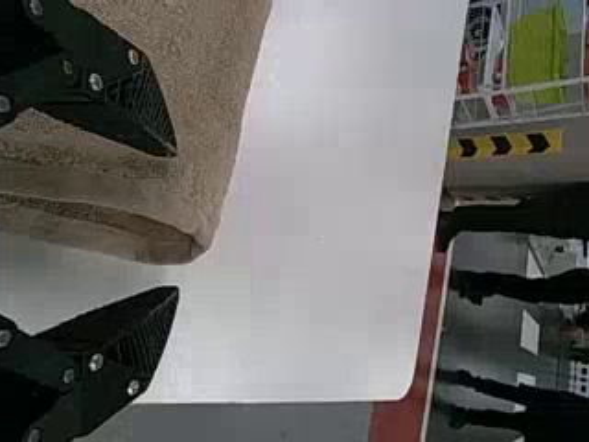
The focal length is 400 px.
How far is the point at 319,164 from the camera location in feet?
1.141

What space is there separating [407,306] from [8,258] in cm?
42.3

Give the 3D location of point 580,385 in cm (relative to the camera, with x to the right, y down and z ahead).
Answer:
(685.9, 395.9, 904.8)

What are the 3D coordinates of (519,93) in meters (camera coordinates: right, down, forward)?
(0.946, -0.537, 1.602)

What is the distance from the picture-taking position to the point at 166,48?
0.223 metres

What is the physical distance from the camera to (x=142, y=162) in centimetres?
20.1

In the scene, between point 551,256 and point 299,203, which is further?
point 551,256

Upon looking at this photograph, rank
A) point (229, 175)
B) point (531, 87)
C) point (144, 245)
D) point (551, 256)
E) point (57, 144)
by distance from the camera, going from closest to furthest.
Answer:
point (57, 144), point (144, 245), point (229, 175), point (531, 87), point (551, 256)

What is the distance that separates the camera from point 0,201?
0.567ft

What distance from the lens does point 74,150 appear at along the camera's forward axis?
183mm

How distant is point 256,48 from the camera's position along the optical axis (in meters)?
0.266

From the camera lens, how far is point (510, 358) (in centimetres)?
491.5

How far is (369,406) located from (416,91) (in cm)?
199.4

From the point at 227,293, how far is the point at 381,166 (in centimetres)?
24.0

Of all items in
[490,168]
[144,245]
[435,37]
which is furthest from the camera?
[490,168]

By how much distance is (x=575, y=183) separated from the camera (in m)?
2.350

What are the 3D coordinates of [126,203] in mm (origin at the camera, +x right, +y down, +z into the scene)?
(-78, -8, 191)

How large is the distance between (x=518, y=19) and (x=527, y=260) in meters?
4.655

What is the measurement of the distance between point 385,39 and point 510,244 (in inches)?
198.11

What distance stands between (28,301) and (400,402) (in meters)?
2.597

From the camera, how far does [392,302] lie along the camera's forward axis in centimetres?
46.5

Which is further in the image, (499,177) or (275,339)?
(499,177)

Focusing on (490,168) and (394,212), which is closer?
(394,212)
